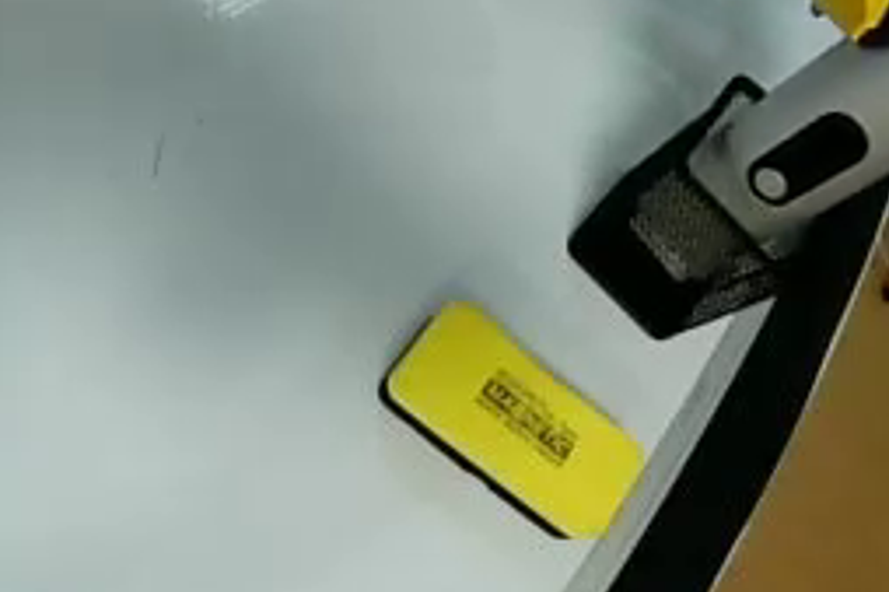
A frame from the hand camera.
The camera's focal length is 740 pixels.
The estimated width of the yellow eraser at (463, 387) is 5cm.
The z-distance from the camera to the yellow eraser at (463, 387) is 29cm.
